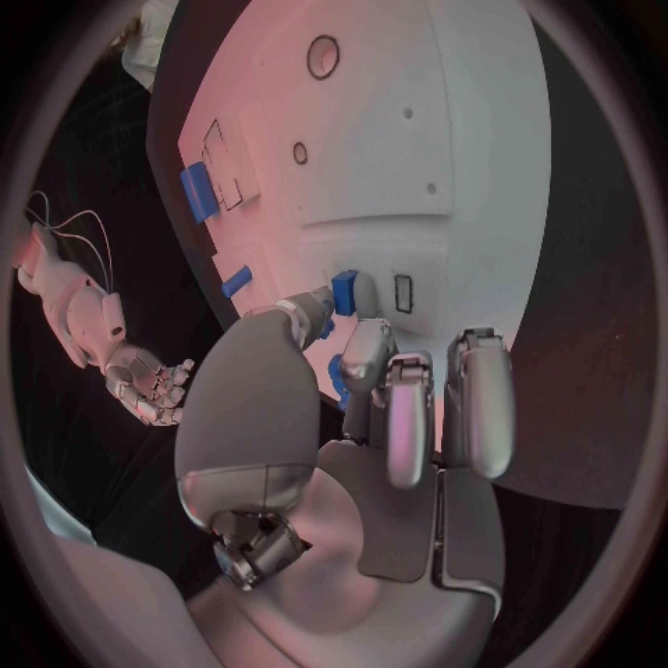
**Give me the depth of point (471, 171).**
~6.6 cm

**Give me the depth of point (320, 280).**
~16.2 cm

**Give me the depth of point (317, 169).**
~10.5 cm

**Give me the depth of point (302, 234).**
~15.0 cm

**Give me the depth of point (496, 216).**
~7.0 cm

